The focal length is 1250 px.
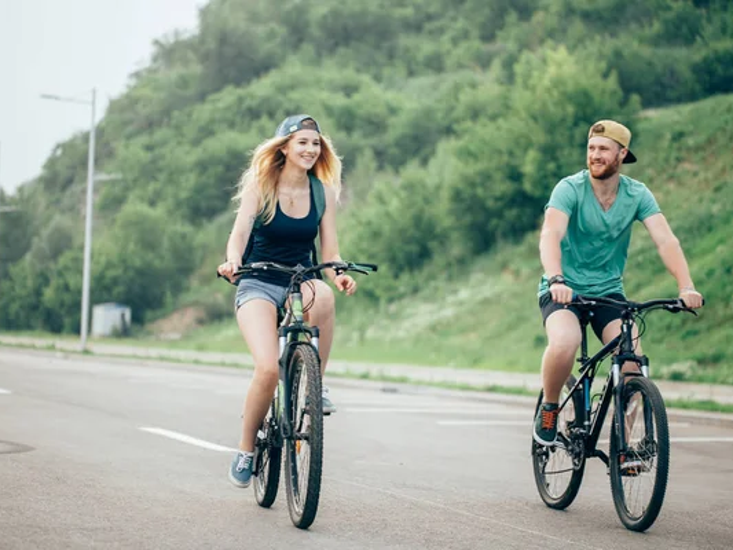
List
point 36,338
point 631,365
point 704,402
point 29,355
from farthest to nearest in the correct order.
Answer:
point 36,338
point 29,355
point 704,402
point 631,365

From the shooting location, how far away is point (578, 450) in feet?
23.4

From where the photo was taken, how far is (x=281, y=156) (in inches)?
278

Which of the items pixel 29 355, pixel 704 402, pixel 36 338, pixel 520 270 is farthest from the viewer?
pixel 36 338

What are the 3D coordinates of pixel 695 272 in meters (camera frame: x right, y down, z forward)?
(7.84, -0.05, 29.81)

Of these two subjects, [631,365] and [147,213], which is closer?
[631,365]

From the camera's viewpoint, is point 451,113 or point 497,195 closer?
point 497,195

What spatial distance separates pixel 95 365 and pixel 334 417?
1509 centimetres

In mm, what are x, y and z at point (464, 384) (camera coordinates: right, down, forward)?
(1646, 1844, 21021)

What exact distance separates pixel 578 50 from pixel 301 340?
44.2 meters

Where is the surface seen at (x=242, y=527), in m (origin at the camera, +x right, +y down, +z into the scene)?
(-0.62, 1.27, 6.26)

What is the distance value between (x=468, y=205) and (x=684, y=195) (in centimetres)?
905

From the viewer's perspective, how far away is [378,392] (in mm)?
20129

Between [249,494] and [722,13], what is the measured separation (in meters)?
47.8

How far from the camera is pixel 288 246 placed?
6.98 meters

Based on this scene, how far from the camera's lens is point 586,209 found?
7.10m

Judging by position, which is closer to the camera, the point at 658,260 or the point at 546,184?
the point at 658,260

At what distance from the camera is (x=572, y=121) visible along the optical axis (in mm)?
41833

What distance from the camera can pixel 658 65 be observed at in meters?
50.1

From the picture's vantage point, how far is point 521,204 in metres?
43.5

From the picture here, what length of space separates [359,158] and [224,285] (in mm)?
12488

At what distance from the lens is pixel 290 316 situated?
264 inches

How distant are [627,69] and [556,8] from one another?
2678 centimetres
